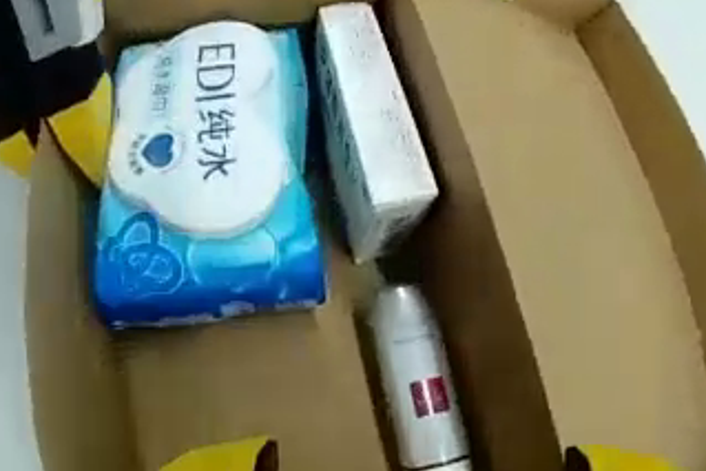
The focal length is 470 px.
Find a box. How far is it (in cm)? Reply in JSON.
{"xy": [576, 259], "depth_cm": 17.3}
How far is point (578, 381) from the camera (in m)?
0.147
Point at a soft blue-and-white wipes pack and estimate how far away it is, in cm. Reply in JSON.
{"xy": [206, 231], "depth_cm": 15.8}
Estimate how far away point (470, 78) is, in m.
0.185
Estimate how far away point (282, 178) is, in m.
0.172
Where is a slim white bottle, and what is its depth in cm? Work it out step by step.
Position in the image: (412, 365)
Opposite edges: (393, 421), (458, 406)
Span in pixels = sqrt((458 - 393)**2 + (421 - 406)**2) = 67 px
Physical span ~ 2.8 cm
Distance = focal length * physical span / span in pixels = 470 * 2.8 / 67 = 19.6 cm
